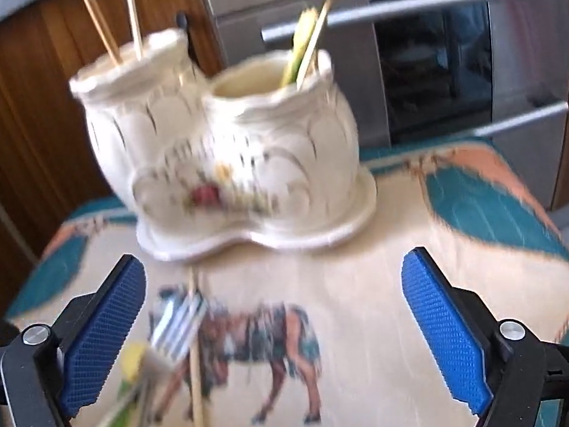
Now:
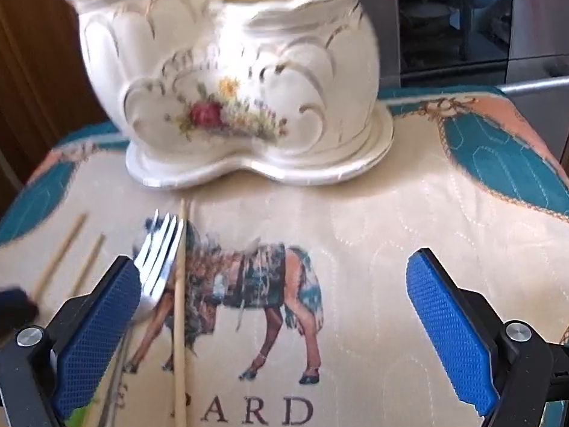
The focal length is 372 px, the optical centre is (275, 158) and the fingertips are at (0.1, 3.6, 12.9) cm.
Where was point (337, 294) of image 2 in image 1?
[333, 345]
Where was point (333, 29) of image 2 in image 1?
[311, 112]
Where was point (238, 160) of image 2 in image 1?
[238, 233]
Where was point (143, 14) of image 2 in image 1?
[144, 110]
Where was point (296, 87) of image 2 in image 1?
[283, 170]
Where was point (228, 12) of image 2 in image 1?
[218, 106]
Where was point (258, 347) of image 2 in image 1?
[266, 395]
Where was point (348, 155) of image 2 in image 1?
[336, 221]
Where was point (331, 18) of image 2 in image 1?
[309, 103]
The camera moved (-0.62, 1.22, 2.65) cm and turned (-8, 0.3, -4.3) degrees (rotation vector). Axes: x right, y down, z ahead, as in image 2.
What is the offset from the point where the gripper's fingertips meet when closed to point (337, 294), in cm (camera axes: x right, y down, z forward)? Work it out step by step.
Same point in image 1: (333, 345)
Lens distortion: noticeable, but triangulation still works here
Without the rotation = (333, 345) rotated by (8, -0.3, 4.3) degrees = (316, 287)
Disparity in x = 316 − 337 = -21 px
Pixels from centre = 316 − 275 = 41 px
Depth = (focal length × move right − pixels from centre × move ahead) ÷ disparity = (372 × (-0.62) − 41 × 2.65) ÷ (-21) = (-230.64 − 108.65) ÷ (-21) = -339.29 ÷ (-21) = 16.2 cm
Right of the camera ≈ 2.9 cm
Down from the camera ≈ 6.3 cm
From the fingertips = (right, down, depth) − fingertips = (2.9, 6.3, 16.2) − (0.1, 3.6, 12.9) = (2.8, 2.7, 3.3) cm
Would the fingertips close on that exact spot? no
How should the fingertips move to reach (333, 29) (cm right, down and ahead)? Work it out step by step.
Same point in image 1: (311, 112)
Lens distortion: too large to triangulate
Estimated depth ≈ 16.7 cm
Right of the camera ≈ 2.7 cm
Down from the camera ≈ -6.1 cm
From the fingertips = (right, down, depth) − fingertips = (2.7, -6.1, 16.7) − (0.1, 3.6, 12.9) = (2.6, -9.7, 3.8) cm
Would the fingertips close on that exact spot? no
